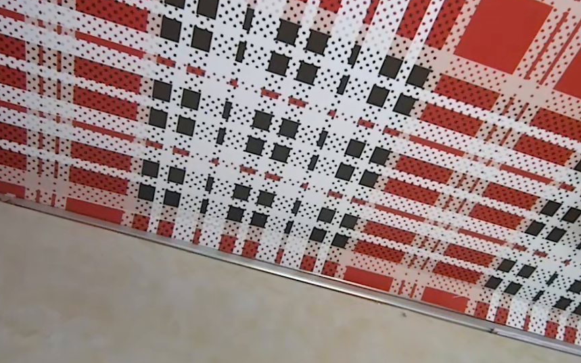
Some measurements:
From the camera's point of view, is the spot at pixel <410, 240> more than 0.8 meters away? Yes or no?
no
i need the depth for the spot at pixel <27, 273>
Approximately 0.48 meters.
Estimate the distance from the camera to the spot at pixel <119, 281>.
About 0.50 meters from the camera.
is the spot at pixel <511, 195> behind the spot at pixel <407, 26> depth-wise
Yes or no?
yes
checking depth order, the spot at pixel <400, 307> or the spot at pixel <80, 319> nearer the camera?
The nearer one is the spot at pixel <80, 319>.
How far apart, point to point, are the spot at pixel <80, 319> and the spot at pixel <511, 195>?
I get 0.49 meters.
